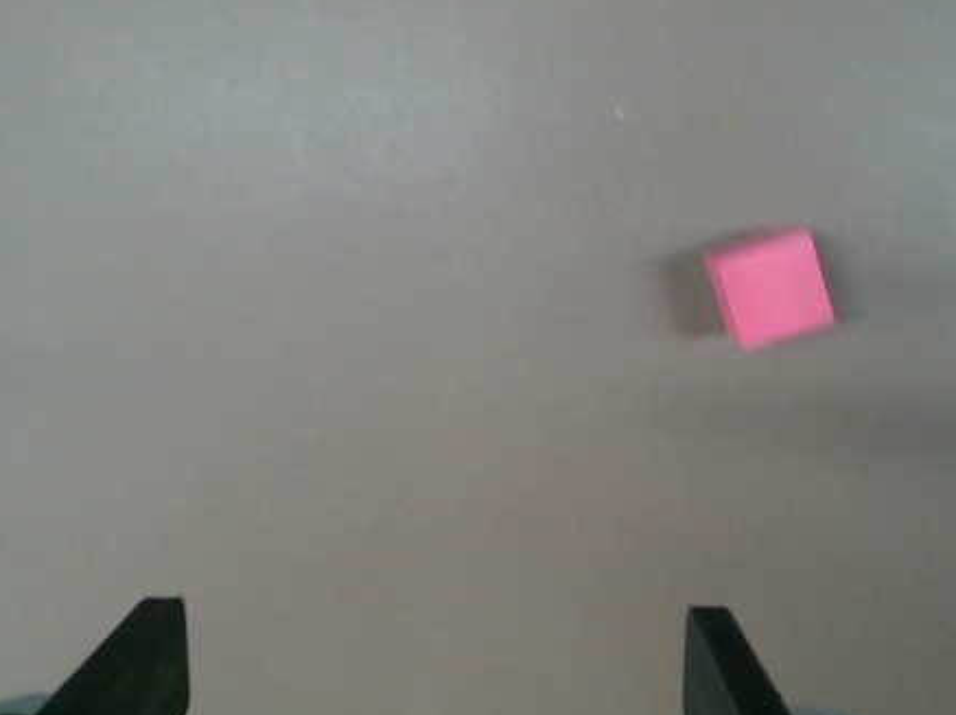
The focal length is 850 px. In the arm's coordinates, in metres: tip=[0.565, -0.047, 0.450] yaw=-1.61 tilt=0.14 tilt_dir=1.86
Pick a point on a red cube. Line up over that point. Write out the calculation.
Red cube: at (768, 285)
Where the gripper would land: (559, 334)
Gap right in the image ≈ 0.134 m
Gap up in the image ≈ 0.039 m
Image right, in the arm's axes = (cos(yaw), sin(yaw)) = (cos(-1.61), sin(-1.61)) = (-0.039, -0.999)
Image up, in the arm's axes = (-sin(yaw), cos(yaw)) = (0.999, -0.039)
Move = gap right * image right + gap up * image up = 0.134 * (-0.039, -0.999) + 0.039 * (0.999, -0.039) = (0.034, -0.135) m
New position = tip + move = (0.565, -0.047) + (0.034, -0.135) = (0.599, -0.182) m
Distance to move = sqrt(0.034^2 + (-0.135)^2) = 0.139 m
Lined up already (within 0.02 m)? 0.139 >= 0.02, so no
